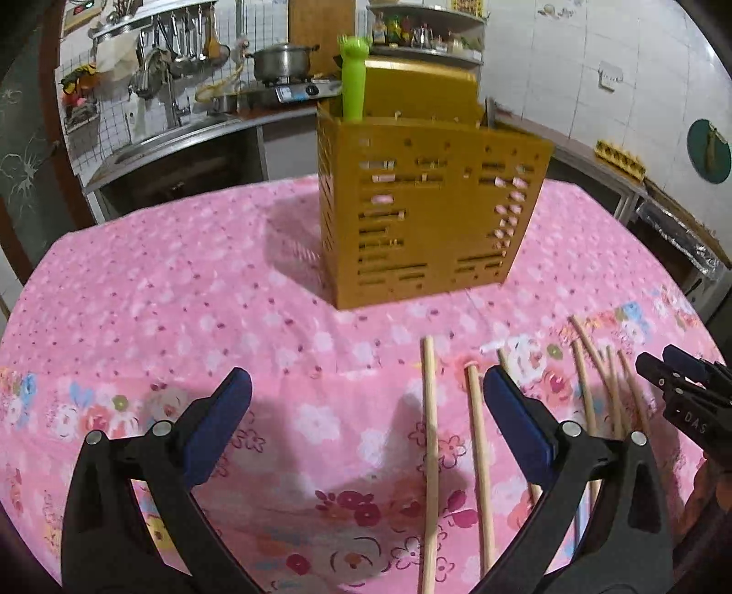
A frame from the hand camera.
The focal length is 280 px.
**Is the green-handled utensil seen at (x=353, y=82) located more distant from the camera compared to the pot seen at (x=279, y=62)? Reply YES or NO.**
NO

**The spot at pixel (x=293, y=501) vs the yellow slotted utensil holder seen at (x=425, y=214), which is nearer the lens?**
the spot at pixel (x=293, y=501)

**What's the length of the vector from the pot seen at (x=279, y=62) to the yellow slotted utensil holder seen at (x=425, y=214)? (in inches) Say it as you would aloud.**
forty-five inches

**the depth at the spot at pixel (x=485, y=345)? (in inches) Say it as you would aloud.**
seven inches

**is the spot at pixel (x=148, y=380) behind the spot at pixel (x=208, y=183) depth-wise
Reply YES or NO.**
NO

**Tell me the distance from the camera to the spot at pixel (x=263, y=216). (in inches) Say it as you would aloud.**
eleven inches

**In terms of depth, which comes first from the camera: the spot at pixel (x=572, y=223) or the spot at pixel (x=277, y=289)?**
the spot at pixel (x=277, y=289)

